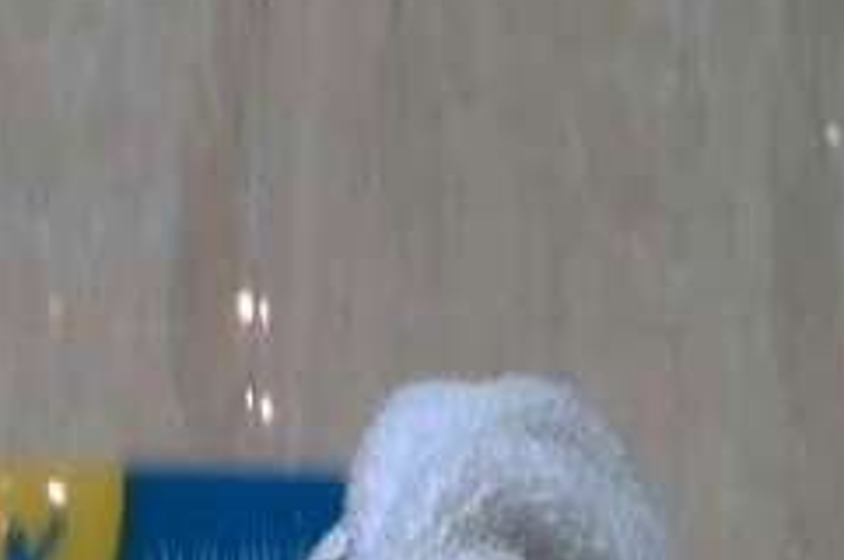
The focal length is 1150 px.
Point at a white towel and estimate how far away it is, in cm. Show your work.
Location: (495, 498)
Edge pixels: (345, 552), (670, 546)
Apparent size = sqrt((670 - 345)^2 + (552 - 546)^2) = 325 px
True size ≈ 5.4 cm
Depth = focal length * true size / apparent size = 1150 * 5.4 / 325 = 19.1 cm
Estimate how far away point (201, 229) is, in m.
0.38
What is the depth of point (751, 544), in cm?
35.8
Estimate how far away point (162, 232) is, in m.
0.38
